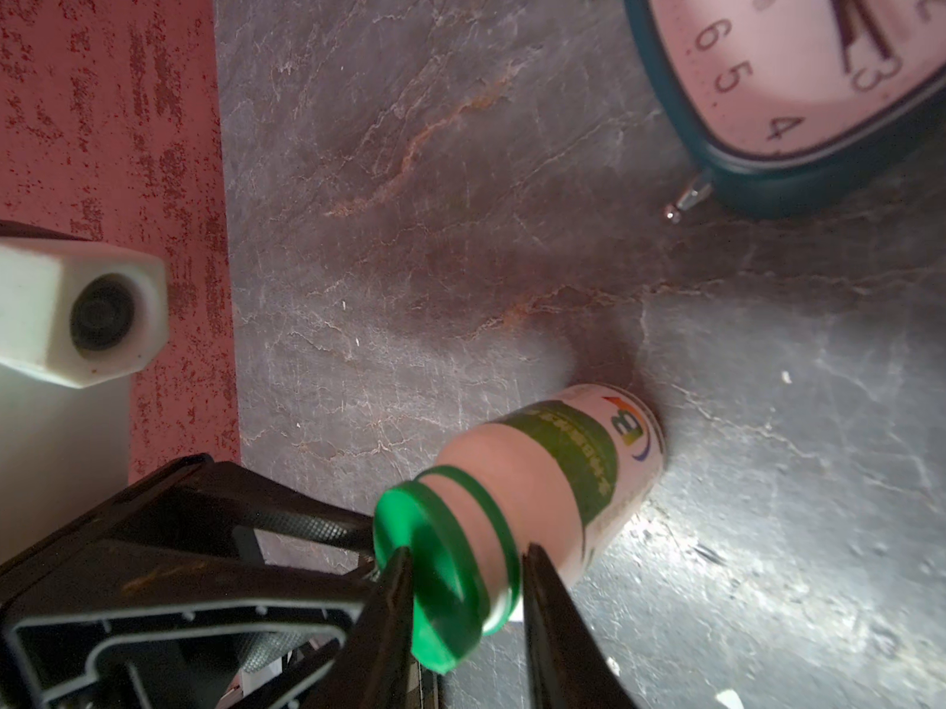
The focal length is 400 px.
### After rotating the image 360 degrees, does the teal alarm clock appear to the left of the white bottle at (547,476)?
no

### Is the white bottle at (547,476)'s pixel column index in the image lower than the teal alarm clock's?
yes

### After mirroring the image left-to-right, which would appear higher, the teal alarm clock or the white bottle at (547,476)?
the teal alarm clock

